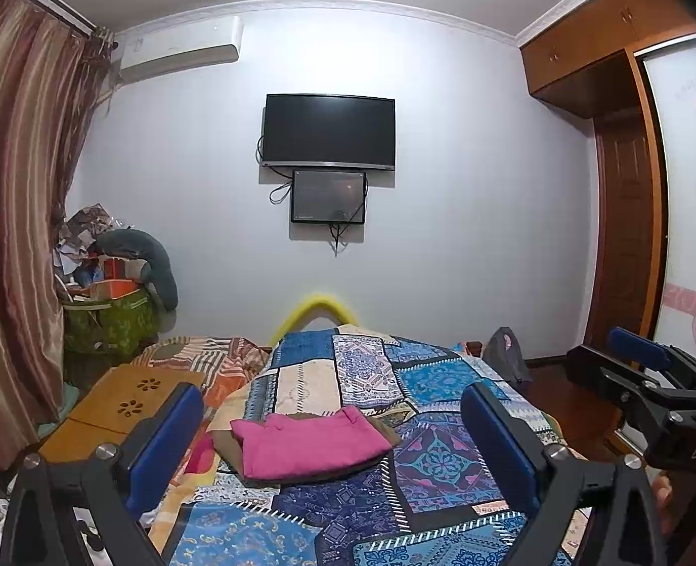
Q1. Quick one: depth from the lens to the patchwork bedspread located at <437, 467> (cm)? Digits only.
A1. 46.9

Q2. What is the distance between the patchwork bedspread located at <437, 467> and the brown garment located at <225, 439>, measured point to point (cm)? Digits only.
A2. 41.3

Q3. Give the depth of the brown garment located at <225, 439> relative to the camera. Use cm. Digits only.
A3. 53.1

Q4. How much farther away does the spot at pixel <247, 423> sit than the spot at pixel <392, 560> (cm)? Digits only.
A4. 30.1

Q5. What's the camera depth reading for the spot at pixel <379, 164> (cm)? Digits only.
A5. 162.9

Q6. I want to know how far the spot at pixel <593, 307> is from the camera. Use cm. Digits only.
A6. 189.3

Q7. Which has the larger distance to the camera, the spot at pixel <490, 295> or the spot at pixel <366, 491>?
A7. spot at pixel <490, 295>

